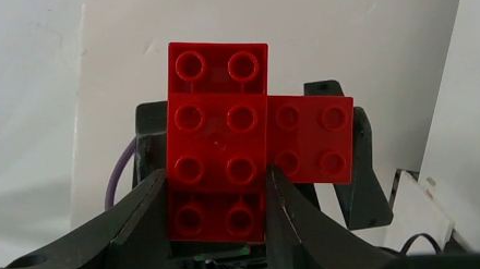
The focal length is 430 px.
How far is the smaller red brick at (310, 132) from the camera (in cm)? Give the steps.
True span ~ 2.9 cm
Opposite edges: (310, 96), (310, 182)
Span in the image = 182 - 96 = 86 px
Distance from the camera = focal length * true span / span in the image = 430 * 2.9 / 86 = 14.5 cm
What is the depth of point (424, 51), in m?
0.669
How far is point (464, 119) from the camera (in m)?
0.527
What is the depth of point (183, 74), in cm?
13.2
